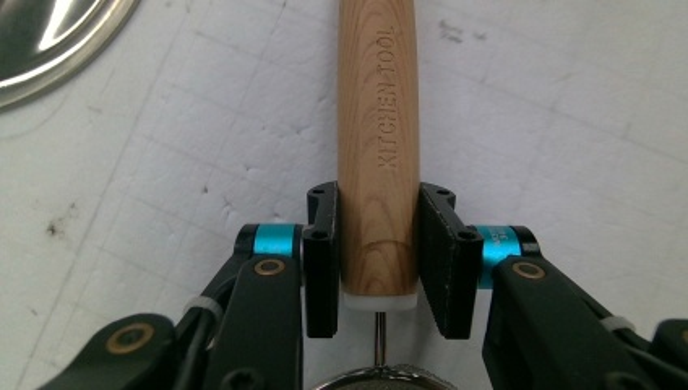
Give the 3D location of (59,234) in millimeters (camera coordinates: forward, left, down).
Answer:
(116, 95, 13)

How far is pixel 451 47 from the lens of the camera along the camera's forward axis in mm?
116

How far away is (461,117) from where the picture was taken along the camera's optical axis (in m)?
0.114

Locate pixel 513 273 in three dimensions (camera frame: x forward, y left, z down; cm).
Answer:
(6.5, -3.1, 1.5)

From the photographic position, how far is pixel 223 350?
48mm

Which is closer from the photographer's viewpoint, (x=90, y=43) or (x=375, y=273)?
(x=375, y=273)

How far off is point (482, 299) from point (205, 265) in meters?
0.085

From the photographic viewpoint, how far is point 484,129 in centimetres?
11.4

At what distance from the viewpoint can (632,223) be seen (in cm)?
11.1

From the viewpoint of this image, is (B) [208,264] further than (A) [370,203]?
Yes

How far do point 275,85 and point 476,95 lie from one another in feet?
0.217

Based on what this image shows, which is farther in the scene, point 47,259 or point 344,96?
point 47,259

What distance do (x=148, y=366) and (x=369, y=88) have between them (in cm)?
7.0

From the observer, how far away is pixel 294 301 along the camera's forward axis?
0.058 meters

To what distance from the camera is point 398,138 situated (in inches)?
3.32

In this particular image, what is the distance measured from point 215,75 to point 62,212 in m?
0.068

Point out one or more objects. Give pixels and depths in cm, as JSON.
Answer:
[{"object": "wooden handle", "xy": [377, 155], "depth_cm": 8.3}]

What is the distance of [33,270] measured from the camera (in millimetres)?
116
